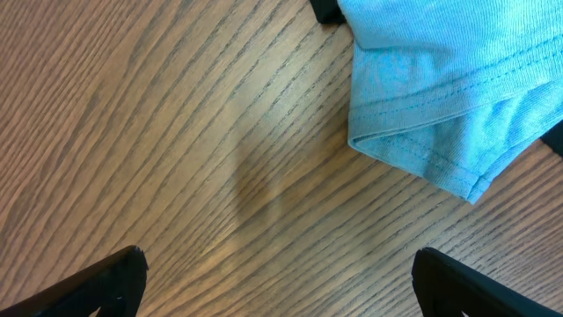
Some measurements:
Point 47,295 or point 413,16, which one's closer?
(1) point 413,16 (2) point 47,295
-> 2
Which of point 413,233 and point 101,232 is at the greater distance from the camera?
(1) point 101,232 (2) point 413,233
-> 1
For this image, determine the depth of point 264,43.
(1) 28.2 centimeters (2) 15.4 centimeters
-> 2
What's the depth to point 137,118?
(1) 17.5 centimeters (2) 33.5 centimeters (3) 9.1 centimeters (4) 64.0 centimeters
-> 1
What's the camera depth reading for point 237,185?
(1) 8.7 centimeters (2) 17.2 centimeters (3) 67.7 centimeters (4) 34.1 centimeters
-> 2
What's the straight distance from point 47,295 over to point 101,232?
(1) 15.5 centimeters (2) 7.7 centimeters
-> 1
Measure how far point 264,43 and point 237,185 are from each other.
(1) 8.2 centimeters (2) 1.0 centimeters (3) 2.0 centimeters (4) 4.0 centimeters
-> 1
